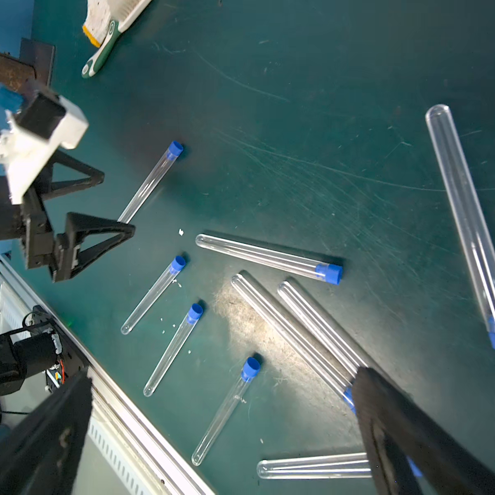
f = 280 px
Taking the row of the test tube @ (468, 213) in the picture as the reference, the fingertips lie below it.
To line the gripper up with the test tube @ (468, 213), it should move 17.5 centimeters to the right and 1.1 centimeters up.
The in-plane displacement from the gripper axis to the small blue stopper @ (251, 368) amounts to 3.4 centimeters to the right and 16.0 centimeters down.
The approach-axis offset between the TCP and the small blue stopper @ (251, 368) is 13.7 centimeters.
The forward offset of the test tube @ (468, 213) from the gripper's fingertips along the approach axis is 11.8 centimeters.
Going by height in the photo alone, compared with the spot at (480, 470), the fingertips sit higher.
